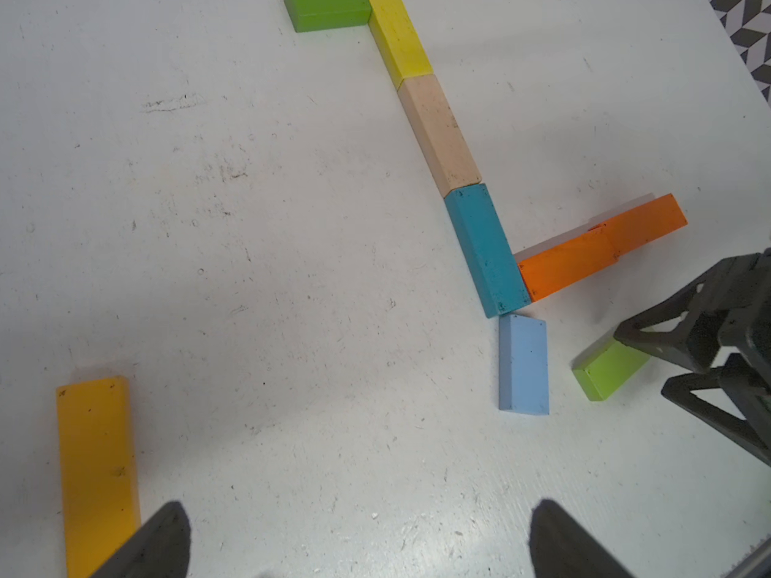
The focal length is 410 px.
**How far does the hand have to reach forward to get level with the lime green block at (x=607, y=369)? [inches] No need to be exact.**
Depth-wise, along the approach, the lime green block at (x=607, y=369) lies in front of the fingers by 7 inches.

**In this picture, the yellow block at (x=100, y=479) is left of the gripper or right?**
Measured against the claw, the yellow block at (x=100, y=479) lies left.

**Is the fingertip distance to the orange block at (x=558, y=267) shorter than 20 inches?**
Yes.

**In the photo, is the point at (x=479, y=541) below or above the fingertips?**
The point at (x=479, y=541) appears below the fingertips in the photo.

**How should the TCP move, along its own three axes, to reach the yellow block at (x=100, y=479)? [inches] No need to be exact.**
In the gripper's own frame, the offset from the fingertips to the yellow block at (x=100, y=479) is 5 inches to the left, 3 inches down and 3 inches forward.

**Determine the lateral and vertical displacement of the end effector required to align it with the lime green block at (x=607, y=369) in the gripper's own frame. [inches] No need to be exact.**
To line the gripper up with the lime green block at (x=607, y=369) in its own frame, it should move 7 inches to the right and 4 inches down.

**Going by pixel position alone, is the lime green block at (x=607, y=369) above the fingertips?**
Yes.

